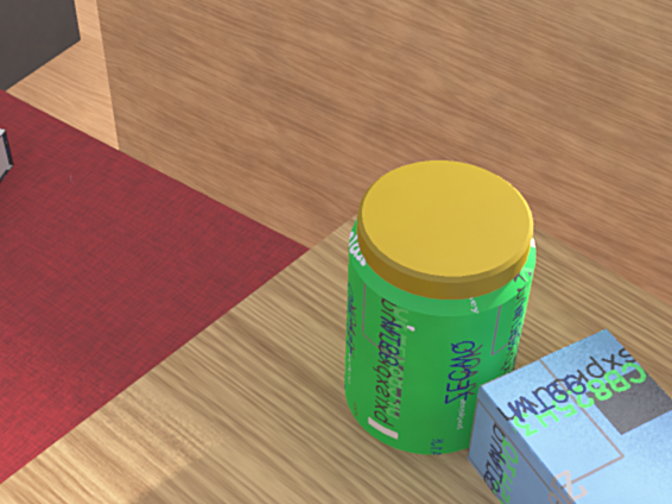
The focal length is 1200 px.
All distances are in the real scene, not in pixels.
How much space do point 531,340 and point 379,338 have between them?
0.142m

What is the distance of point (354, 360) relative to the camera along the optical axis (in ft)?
1.944

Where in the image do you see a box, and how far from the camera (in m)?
(617, 489), 0.528 m

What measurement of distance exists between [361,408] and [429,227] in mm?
116

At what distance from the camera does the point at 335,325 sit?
675mm

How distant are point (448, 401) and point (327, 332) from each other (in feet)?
0.381

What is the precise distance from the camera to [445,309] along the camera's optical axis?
531 mm

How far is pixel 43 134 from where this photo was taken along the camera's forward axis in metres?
0.787

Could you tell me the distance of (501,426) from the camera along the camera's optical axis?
0.561 meters

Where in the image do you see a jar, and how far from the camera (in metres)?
[433, 301], 0.531 metres

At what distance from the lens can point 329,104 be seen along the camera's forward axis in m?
1.157

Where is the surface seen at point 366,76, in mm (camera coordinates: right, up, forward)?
(28, 161, 1105)

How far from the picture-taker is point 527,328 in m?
0.675

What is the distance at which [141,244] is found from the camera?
718 millimetres

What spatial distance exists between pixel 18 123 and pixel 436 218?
363 millimetres

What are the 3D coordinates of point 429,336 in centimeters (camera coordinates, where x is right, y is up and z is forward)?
(4.2, -3.9, 54.2)
